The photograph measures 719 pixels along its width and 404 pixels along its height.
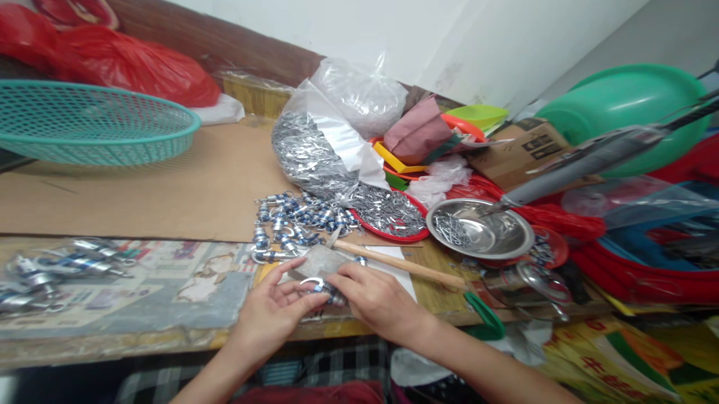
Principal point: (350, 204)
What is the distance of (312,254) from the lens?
0.272m

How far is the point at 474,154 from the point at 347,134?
35.8 cm

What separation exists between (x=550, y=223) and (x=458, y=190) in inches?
9.37

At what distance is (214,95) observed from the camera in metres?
0.534

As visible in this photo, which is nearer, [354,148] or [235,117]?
[354,148]

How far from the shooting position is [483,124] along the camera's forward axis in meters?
0.558

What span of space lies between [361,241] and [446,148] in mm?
350

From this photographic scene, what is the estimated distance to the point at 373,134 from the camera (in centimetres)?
57.4

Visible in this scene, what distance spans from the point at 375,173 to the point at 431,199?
0.650ft

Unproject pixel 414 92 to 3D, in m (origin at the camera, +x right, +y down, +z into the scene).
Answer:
(0.223, -0.518, 0.621)

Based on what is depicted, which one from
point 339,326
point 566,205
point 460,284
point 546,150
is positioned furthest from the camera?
point 566,205

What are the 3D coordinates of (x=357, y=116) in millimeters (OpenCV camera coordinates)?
(19, -309, 473)

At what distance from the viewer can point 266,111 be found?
692 millimetres

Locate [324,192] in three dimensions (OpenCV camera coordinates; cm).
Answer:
(-5.9, -3.5, 41.0)

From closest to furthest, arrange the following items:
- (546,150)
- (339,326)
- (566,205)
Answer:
(339,326)
(546,150)
(566,205)

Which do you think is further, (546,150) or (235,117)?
(235,117)

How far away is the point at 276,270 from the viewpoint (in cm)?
22.5

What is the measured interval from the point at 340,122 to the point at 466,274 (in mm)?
557

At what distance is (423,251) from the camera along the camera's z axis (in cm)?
41.4

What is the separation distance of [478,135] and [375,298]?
56.5cm

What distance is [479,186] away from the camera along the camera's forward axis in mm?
524

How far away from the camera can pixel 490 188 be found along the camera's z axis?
1.653 ft

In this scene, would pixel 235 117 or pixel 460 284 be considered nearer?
pixel 460 284
